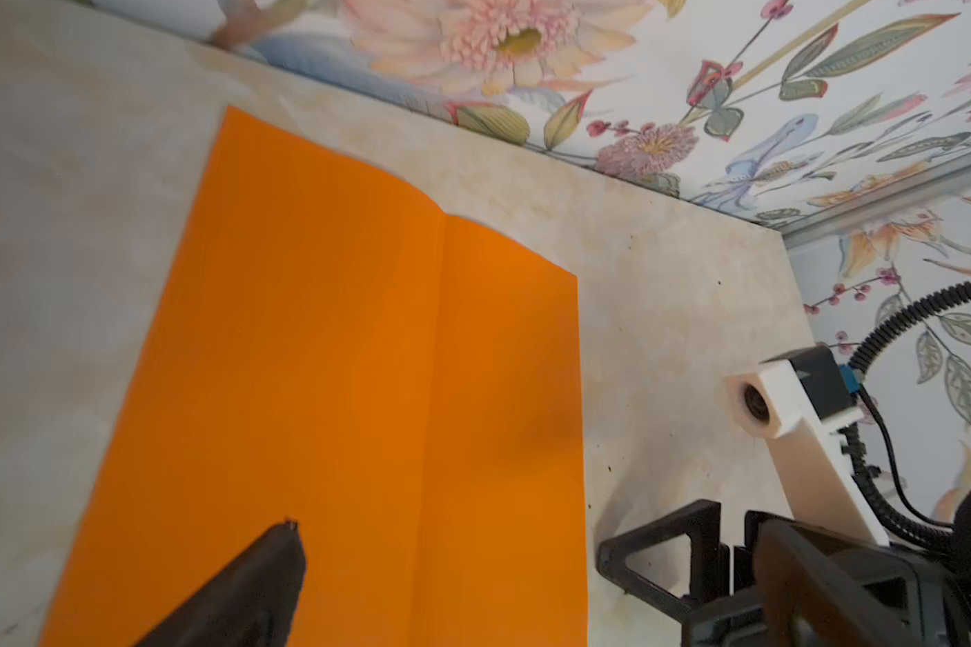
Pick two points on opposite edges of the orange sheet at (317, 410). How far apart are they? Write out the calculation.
True size ≈ 20.3 cm
Opposite edges: (122, 410), (580, 412)
Apparent size = sqrt((580 - 122)^2 + (412 - 410)^2) = 458 px
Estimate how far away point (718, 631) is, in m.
0.163
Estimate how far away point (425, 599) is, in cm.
18.3
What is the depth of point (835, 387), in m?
0.224
